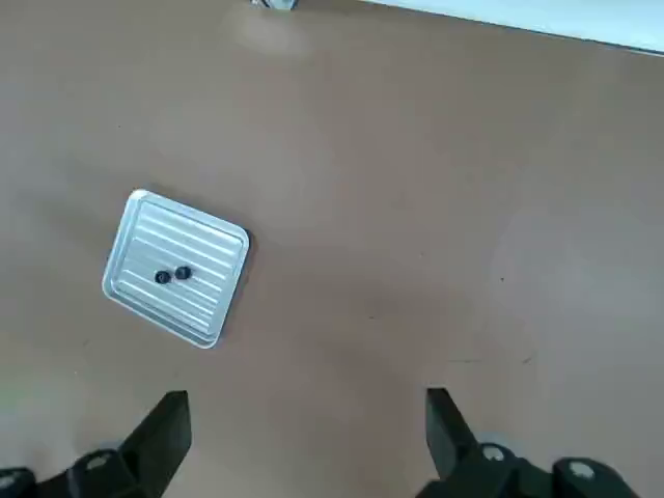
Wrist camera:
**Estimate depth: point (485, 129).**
0.512 m

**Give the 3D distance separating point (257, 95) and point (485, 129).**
0.346 m

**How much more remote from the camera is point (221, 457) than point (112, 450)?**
0.511 m

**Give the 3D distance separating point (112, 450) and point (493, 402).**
0.483 m

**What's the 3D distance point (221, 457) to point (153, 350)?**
0.206 m

